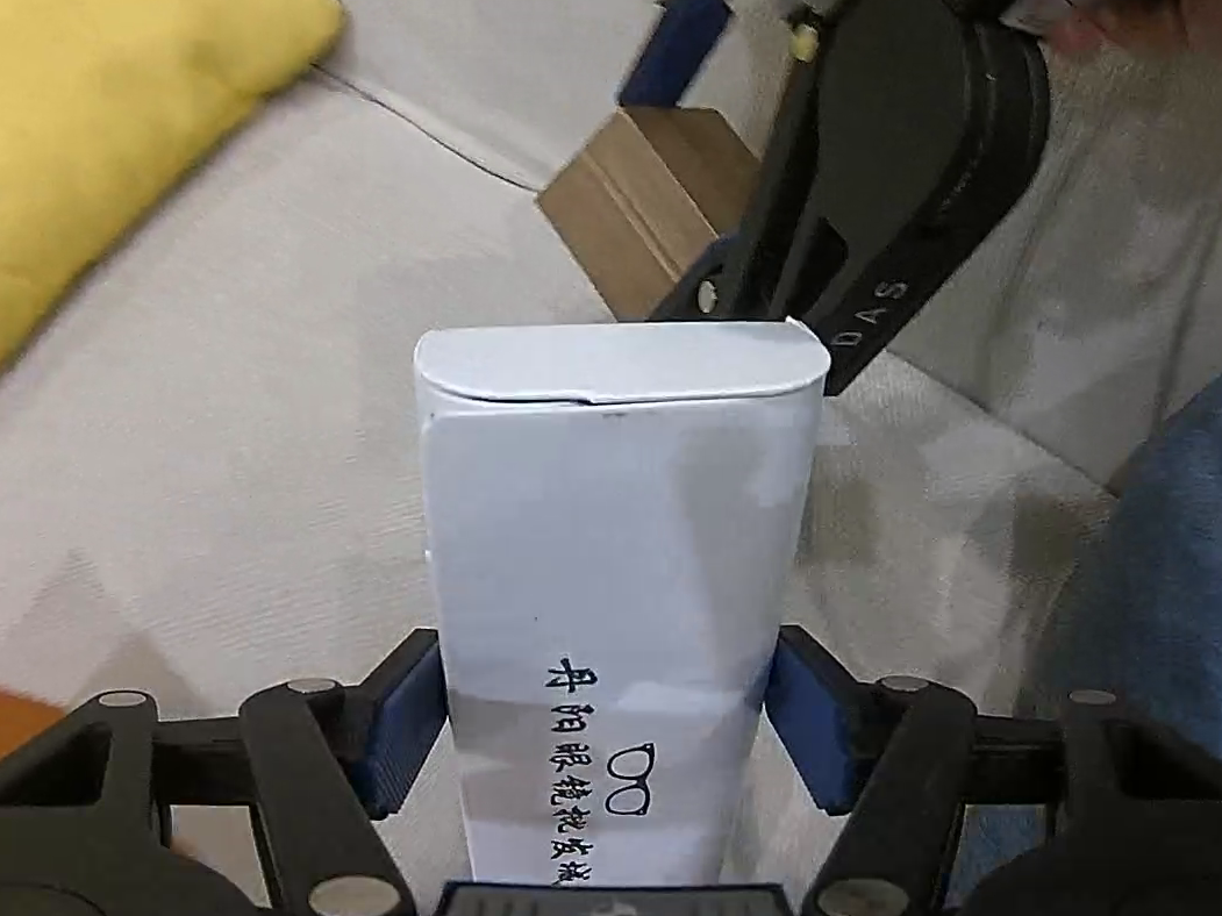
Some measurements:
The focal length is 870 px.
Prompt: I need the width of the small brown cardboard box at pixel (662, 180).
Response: Around 6.3 cm

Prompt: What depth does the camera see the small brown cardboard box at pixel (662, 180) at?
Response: Around 23.6 cm

